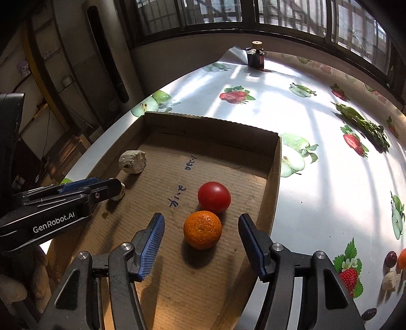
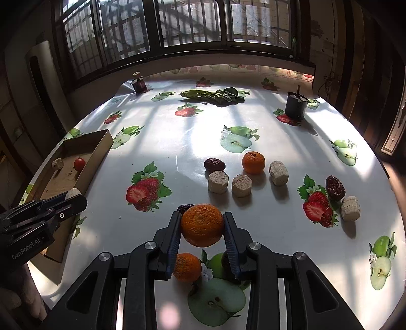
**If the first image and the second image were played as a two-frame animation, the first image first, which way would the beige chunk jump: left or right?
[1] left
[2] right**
2

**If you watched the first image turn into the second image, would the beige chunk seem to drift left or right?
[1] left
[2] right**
2

